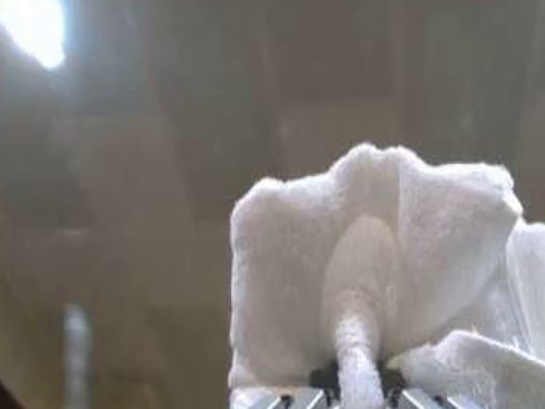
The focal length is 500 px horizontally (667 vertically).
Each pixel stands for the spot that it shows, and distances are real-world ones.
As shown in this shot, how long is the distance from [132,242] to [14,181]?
310 mm

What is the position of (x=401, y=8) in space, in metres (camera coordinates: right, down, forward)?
(0.255, -0.288, 0.951)

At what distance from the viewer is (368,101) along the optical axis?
1.072 metres

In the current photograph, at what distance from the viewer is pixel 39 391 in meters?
1.683

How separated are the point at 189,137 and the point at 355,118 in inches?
15.53

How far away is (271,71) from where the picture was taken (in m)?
1.072

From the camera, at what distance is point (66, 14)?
108.5cm

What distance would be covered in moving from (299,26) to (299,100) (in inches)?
5.19

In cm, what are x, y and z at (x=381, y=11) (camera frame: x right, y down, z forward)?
(21.8, -28.6, 96.3)

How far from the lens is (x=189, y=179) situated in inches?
49.99

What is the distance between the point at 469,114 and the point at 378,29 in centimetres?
25.3

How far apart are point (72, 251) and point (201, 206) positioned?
0.428 meters

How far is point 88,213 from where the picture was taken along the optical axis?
1.387m

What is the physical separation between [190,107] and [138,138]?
157 millimetres

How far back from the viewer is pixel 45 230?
4.739 ft

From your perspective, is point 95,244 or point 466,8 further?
point 95,244

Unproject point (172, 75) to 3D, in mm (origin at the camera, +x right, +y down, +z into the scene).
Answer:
(-214, -211, 1119)

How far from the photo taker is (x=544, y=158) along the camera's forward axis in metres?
1.074

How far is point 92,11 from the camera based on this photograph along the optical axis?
1069mm
